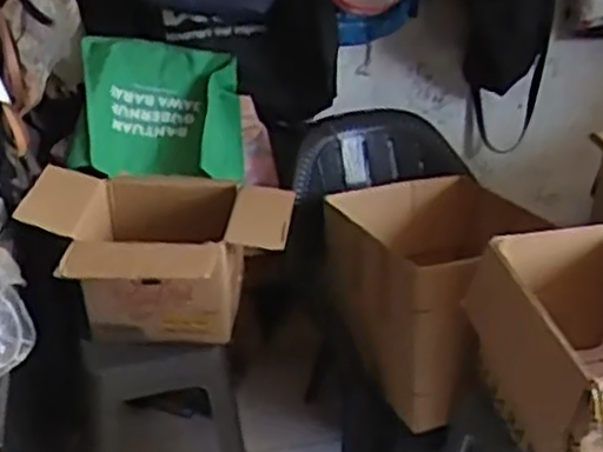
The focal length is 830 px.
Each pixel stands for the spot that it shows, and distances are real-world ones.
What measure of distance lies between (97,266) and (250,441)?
0.749m

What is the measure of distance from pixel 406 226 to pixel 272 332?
39.8 centimetres

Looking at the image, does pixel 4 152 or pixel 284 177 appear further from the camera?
pixel 284 177

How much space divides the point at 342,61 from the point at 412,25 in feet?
0.673

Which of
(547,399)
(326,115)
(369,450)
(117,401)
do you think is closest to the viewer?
(547,399)

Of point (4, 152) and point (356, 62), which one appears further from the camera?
point (356, 62)

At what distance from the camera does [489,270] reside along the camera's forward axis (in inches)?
54.81

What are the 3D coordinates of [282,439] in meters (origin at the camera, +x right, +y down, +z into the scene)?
(-0.046, 0.508, 1.973)

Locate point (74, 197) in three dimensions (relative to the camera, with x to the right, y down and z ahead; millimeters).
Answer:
(-418, -53, 1547)

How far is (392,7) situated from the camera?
2.011 metres

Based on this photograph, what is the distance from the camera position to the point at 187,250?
142.5cm

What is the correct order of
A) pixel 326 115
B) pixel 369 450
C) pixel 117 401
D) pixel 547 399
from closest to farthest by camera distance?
1. pixel 547 399
2. pixel 117 401
3. pixel 369 450
4. pixel 326 115

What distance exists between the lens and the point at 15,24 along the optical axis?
1456 mm

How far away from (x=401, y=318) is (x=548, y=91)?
3.532ft

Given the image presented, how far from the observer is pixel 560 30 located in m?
2.202

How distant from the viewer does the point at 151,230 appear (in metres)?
1.606

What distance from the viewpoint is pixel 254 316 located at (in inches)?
74.73

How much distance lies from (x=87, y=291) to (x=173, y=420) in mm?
657

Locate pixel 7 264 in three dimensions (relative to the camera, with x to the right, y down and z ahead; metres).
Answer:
(-0.485, 0.063, 1.387)

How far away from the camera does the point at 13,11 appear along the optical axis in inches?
57.10

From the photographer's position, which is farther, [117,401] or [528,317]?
[117,401]

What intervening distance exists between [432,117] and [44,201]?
1.242 metres

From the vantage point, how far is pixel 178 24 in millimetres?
1906
